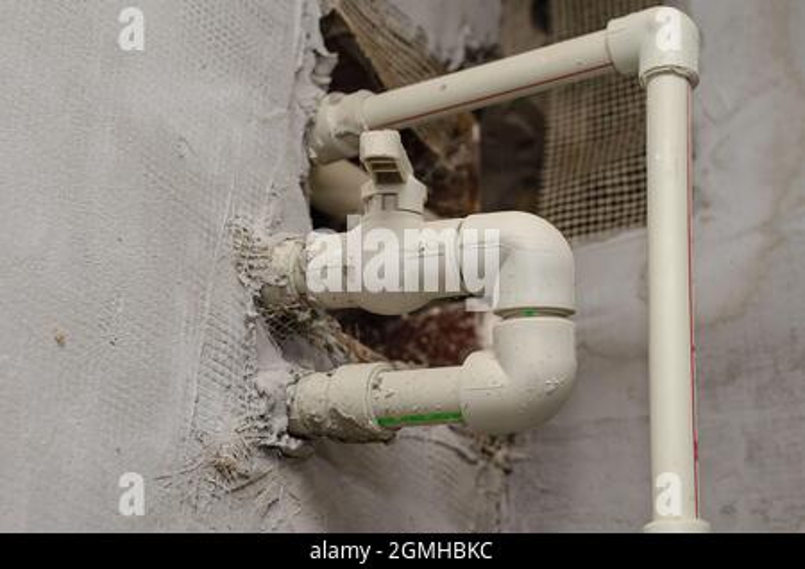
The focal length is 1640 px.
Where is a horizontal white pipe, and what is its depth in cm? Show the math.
Position in the image: (507, 287)
Opposite edges: (278, 265), (571, 262)
Apparent size = sqrt((571 - 278)^2 + (265 - 262)^2) = 293 px
Actual size ≈ 13.1 cm
Distance from the camera = focal length * actual size / apparent size = 1640 * 13.1 / 293 = 73.3 cm
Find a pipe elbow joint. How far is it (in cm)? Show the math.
Position in the image: (519, 376)
Opposite edges: (471, 428), (571, 322)
Apparent size = sqrt((571 - 471)^2 + (428 - 322)^2) = 146 px
Actual size ≈ 6.4 cm
Distance from the camera = focal length * actual size / apparent size = 1640 * 6.4 / 146 = 71.9 cm
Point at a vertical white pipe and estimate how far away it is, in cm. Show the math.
Position in the image: (669, 301)
Opposite edges: (666, 72), (680, 526)
Apparent size = sqrt((680 - 666)^2 + (526 - 72)^2) = 454 px
Actual size ≈ 19.2 cm
Distance from the camera = focal length * actual size / apparent size = 1640 * 19.2 / 454 = 69.4 cm
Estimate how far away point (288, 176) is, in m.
0.801
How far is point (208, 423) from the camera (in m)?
0.728
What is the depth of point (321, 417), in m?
0.763
